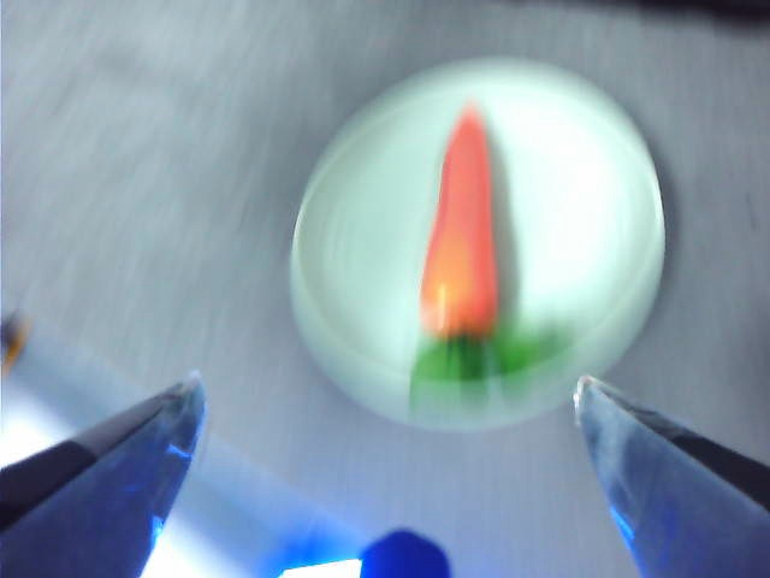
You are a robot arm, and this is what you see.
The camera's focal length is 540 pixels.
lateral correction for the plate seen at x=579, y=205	Right: 9.9 centimeters.
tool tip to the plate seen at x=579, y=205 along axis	17.1 centimeters.
